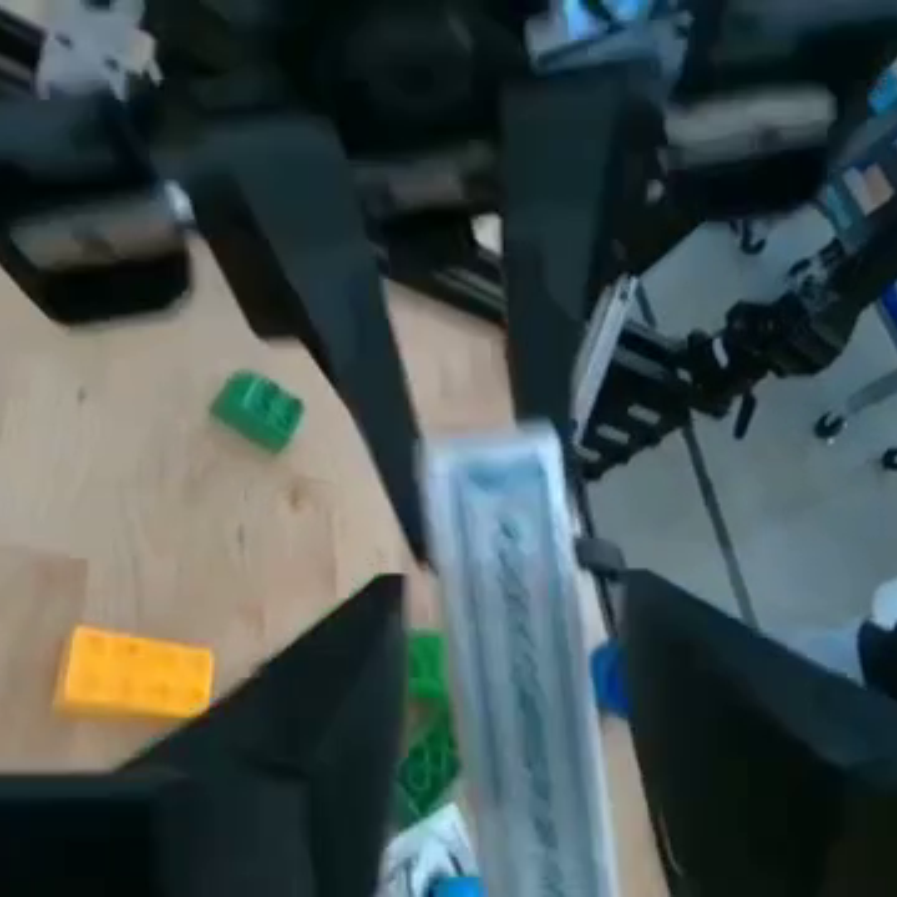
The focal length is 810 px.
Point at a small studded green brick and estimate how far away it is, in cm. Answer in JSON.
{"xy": [255, 407], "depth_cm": 47.6}
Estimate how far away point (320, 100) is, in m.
0.144
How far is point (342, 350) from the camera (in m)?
0.135
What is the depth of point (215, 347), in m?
0.500
